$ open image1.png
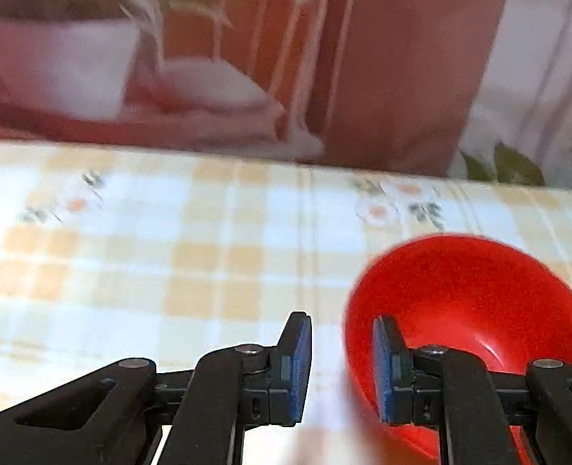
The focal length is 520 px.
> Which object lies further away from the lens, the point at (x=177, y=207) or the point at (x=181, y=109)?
It would be the point at (x=181, y=109).
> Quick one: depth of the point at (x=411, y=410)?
0.102 meters, roughly.
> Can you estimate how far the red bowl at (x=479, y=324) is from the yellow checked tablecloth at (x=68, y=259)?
It comes to 0.227 meters.
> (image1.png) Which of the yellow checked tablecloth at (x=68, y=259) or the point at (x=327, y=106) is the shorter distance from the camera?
The yellow checked tablecloth at (x=68, y=259) is in front.
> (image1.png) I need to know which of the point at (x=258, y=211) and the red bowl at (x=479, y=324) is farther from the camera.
The point at (x=258, y=211), by depth.
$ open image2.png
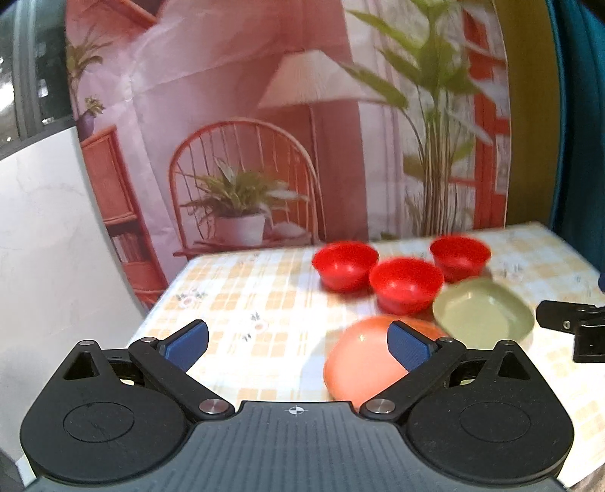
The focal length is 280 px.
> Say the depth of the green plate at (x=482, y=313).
I'd estimate 0.371 meters.
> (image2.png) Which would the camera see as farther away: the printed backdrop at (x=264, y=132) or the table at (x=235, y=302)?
It's the printed backdrop.
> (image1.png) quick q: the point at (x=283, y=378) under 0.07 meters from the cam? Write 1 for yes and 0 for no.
0
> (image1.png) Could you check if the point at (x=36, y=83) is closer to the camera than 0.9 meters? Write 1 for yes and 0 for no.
1
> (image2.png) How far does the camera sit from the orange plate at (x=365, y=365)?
The orange plate at (x=365, y=365) sits about 0.345 meters away.
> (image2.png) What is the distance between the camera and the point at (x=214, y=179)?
0.709 meters, roughly.
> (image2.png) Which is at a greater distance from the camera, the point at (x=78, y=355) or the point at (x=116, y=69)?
Probably the point at (x=116, y=69).
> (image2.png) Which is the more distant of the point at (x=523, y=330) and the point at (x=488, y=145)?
The point at (x=488, y=145), it's more distant.
